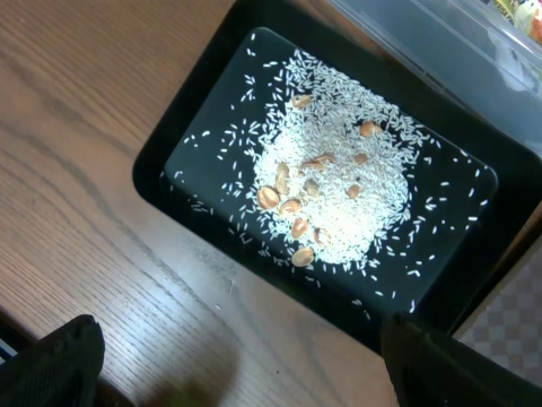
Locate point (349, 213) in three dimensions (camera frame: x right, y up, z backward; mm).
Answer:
(65, -8, -318)

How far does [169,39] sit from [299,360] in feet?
1.00

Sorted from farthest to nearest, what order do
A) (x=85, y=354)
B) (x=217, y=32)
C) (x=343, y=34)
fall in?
(x=343, y=34), (x=217, y=32), (x=85, y=354)

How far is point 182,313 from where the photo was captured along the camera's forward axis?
32.3 centimetres

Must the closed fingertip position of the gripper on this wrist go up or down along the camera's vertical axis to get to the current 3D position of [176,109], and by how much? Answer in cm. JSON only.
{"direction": "up", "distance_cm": 11.0}

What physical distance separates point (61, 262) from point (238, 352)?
0.596 ft

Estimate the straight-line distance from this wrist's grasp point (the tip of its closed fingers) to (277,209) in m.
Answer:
0.23

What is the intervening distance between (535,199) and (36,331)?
43.3 centimetres

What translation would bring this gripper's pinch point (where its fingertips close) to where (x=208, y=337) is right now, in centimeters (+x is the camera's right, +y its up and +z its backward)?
(-4.7, -8.6, -23.0)

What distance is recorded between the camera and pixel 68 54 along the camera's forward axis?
31.6cm

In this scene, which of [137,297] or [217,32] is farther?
[137,297]

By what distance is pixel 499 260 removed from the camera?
0.959 feet

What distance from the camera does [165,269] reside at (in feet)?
1.06

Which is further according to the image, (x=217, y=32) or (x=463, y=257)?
(x=463, y=257)

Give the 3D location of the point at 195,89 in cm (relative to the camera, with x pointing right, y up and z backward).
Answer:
(-6.3, 9.4, -29.9)

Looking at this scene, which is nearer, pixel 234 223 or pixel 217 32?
pixel 217 32

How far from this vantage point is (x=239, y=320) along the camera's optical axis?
1.064ft

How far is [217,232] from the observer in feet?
1.04

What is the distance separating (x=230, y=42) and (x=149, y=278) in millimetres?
218

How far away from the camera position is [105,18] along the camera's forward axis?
12.46 inches

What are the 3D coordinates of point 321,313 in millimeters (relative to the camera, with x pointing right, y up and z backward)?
(41, -91, -307)

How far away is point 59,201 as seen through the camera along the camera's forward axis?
1.046 ft

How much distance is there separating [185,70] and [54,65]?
0.400 feet

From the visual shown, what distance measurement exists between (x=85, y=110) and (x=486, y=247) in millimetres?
359

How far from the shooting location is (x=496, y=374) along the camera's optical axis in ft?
0.21

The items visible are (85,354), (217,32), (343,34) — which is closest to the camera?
(85,354)

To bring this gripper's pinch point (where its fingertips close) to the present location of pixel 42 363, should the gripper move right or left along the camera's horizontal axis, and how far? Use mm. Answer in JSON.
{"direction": "left", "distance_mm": 36}
